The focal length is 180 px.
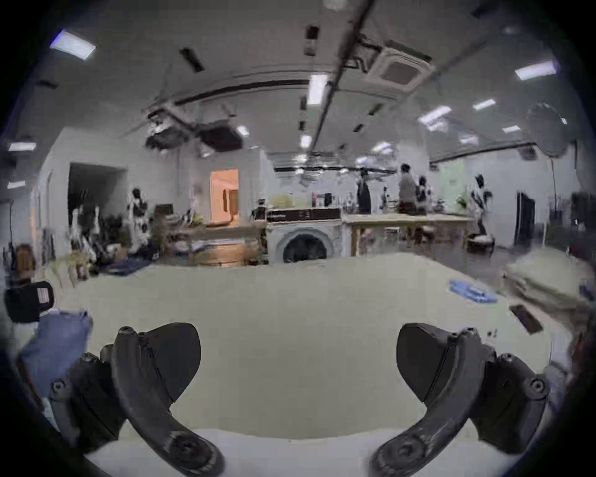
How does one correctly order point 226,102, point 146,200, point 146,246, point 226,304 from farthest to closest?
point 226,102, point 146,200, point 146,246, point 226,304

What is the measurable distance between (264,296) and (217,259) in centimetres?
115.0

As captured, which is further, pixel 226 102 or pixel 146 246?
pixel 226 102

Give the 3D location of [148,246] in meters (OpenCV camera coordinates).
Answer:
(-3.047, 0.148, 2.764)

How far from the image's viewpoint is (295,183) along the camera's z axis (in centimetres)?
773.6

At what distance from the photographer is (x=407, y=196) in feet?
11.039

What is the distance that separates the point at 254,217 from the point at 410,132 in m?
6.402

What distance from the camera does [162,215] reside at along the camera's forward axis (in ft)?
13.774

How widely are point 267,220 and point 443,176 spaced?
5159mm

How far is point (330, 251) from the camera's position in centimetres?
137.8

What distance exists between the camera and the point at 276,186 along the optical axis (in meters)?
7.747

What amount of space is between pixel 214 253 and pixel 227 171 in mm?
5277

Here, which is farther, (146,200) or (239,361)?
(146,200)

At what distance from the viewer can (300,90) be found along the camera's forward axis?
4839 mm

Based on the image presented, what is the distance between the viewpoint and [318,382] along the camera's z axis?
23.6 centimetres

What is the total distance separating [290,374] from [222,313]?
11.30 inches

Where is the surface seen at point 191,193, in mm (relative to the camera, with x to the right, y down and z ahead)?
(-3650, -1543, 5196)

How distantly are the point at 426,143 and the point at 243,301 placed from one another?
7650 millimetres

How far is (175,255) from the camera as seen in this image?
11.053ft

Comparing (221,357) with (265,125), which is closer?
(221,357)

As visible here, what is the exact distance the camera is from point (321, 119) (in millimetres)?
4713

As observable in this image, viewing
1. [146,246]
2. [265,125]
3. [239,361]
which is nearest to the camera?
[239,361]

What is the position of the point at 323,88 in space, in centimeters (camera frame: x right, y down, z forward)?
(54.6, -317.4, 281.3)
